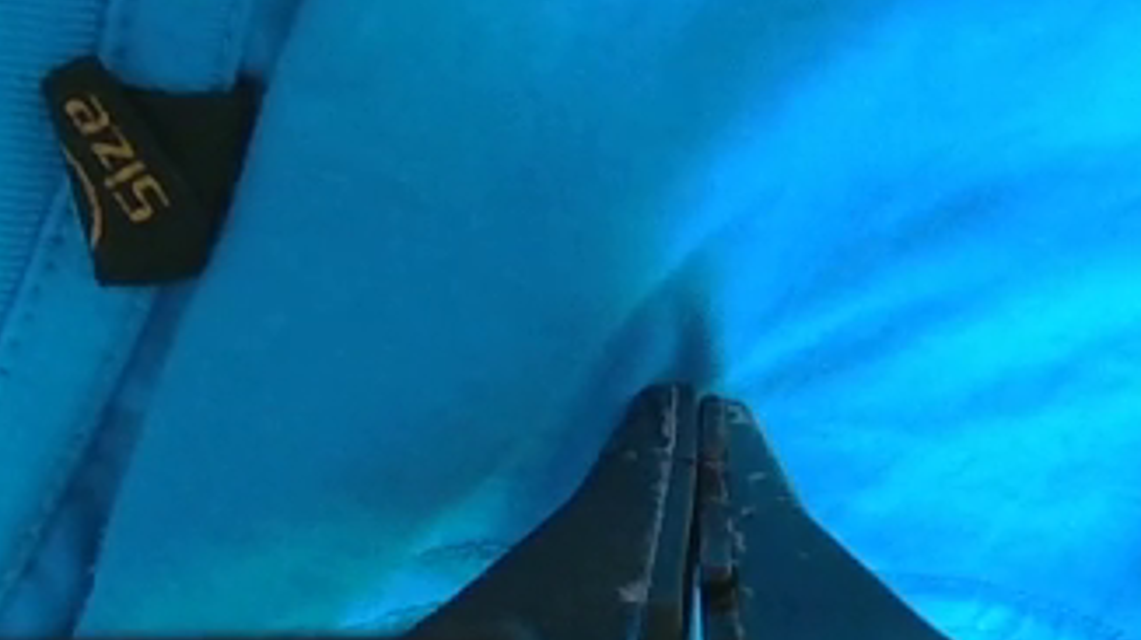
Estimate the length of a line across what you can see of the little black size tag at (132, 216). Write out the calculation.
Physical span: about 1.6 cm
Opposite edges: (122, 284), (152, 90)
Span in pixels = sqrt((152 - 122)^2 + (284 - 90)^2) = 196 px
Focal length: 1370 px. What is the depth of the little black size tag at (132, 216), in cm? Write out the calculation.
Depth = focal length * physical span / span in pixels = 1370 * 1.6 / 196 = 11.2 cm
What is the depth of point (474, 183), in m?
0.121
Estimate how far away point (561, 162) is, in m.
0.124
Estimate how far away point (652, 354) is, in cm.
13.9
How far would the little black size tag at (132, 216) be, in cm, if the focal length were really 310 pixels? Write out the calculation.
Depth = focal length * physical span / span in pixels = 310 * 1.6 / 196 = 2.5 cm
